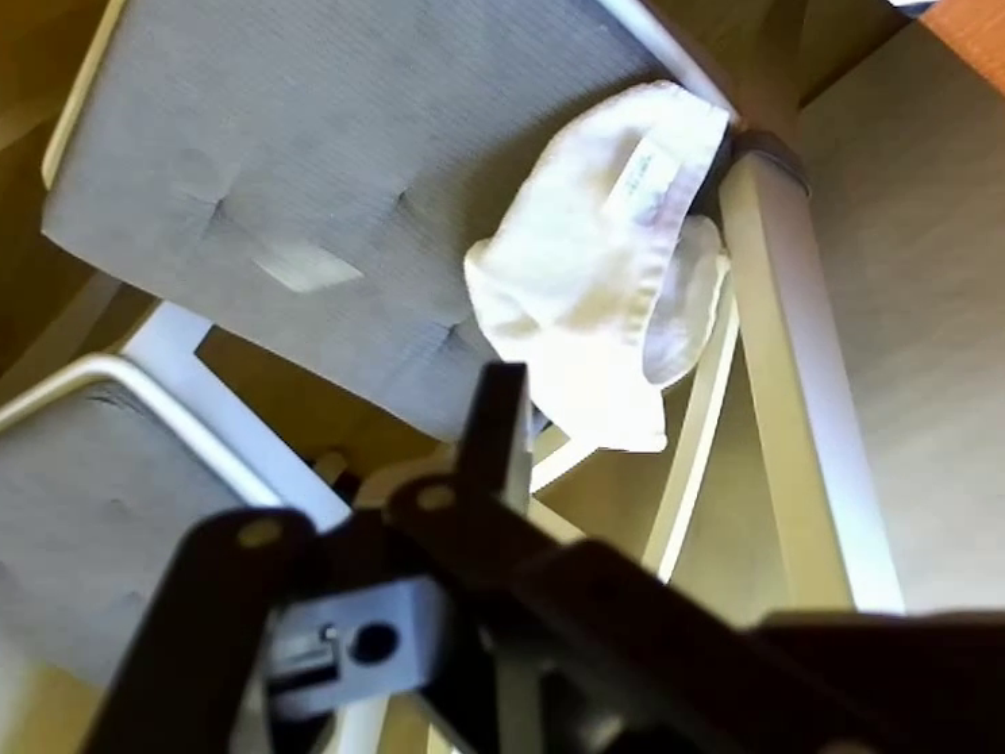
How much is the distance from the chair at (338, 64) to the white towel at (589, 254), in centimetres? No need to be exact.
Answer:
Best guess: 20 centimetres.
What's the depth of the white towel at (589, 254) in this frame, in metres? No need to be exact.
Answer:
0.61 metres from the camera.
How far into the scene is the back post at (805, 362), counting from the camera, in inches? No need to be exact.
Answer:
Around 20 inches.
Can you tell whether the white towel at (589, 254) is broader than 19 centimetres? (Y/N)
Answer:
N
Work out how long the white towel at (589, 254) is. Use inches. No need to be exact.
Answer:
9 inches or so.
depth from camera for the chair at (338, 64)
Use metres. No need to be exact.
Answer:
Looks like 0.63 metres.
